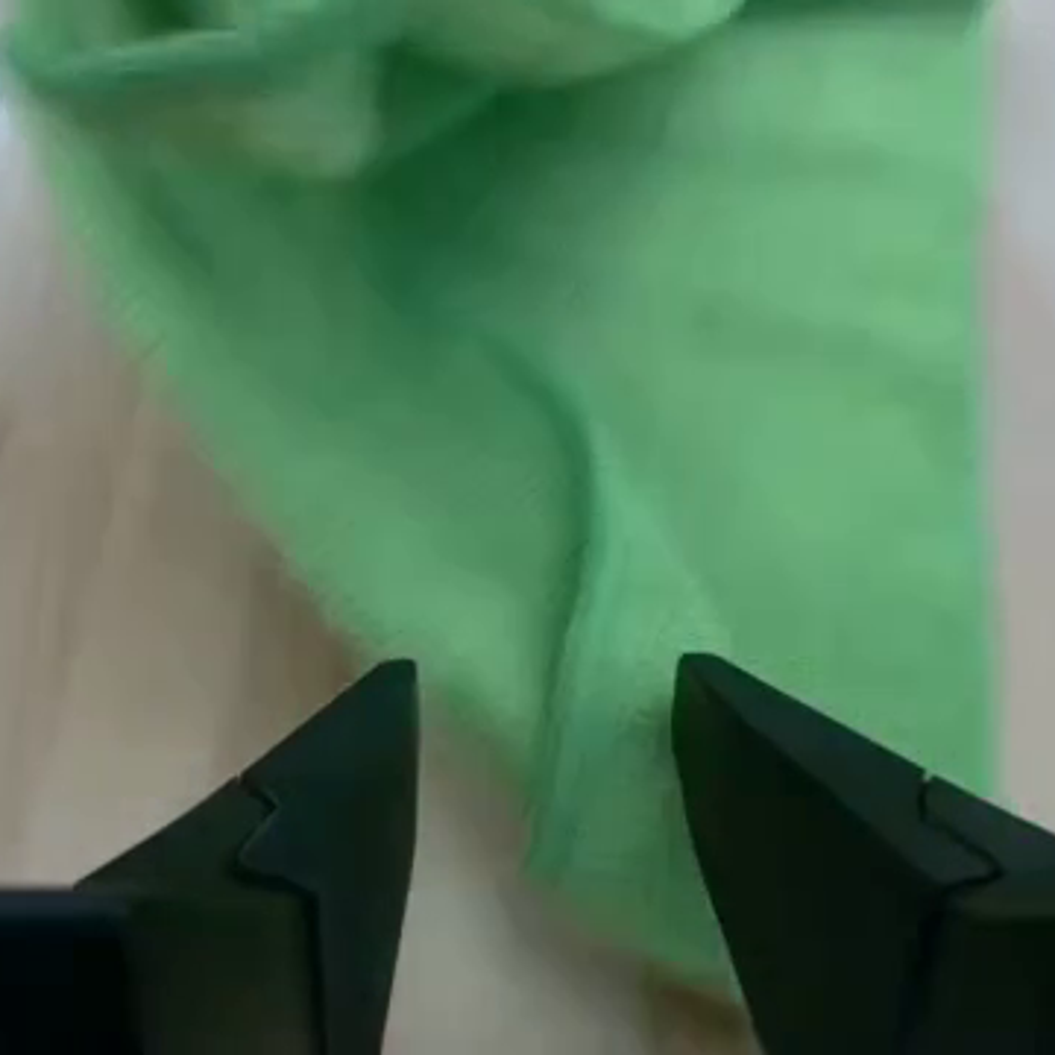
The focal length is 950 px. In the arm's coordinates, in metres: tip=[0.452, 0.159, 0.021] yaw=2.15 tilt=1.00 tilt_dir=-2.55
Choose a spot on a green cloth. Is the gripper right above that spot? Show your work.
Green cloth: at (561, 353)
Where the gripper would land: (537, 739)
Offset right in the image ~ 0.009 m
Offset up in the image ~ 0.081 m
Image right, in the arm's axes = (cos(yaw), sin(yaw)) = (cos(2.15), sin(2.15)) = (-0.547, 0.837)
Image up, in the arm's axes = (-sin(yaw), cos(yaw)) = (-0.837, -0.547)
Move = offset right * image right + offset up * image up = 0.009 * (-0.547, 0.837) + 0.081 * (-0.837, -0.547) = (-0.073, -0.037) m
New position = tip + move = (0.452, 0.159) + (-0.073, -0.037) = (0.379, 0.122) m
Length of the move = sqrt((-0.073)**2 + (-0.037)**2) = 0.082 m
Lined up (within 0.02 m)? 0.082 >= 0.02, so no
